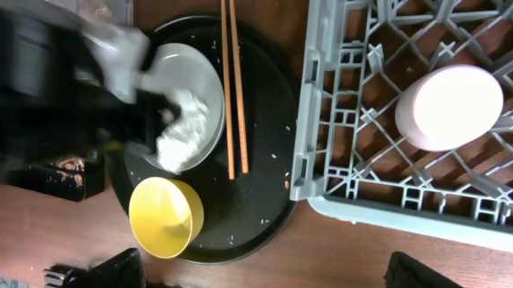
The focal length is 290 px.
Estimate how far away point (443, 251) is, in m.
0.318
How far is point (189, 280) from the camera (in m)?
0.472
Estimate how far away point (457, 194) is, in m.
0.292
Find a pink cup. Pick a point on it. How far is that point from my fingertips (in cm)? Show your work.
Where the fingertips would meet: at (263, 265), depth ~ 9.5 cm
Pink cup: at (449, 106), depth ~ 21.3 cm
Forward = object depth - fingertip depth = 21.3 - 9.5 = 11.8 cm
Right of the fingertips ~ 13.8 cm
Down from the fingertips ~ -7.4 cm
Total distance = sqrt(forward**2 + right**2 + down**2) = sqrt(11.8**2 + 13.8**2 + (-7.4)**2) = 19.6 cm
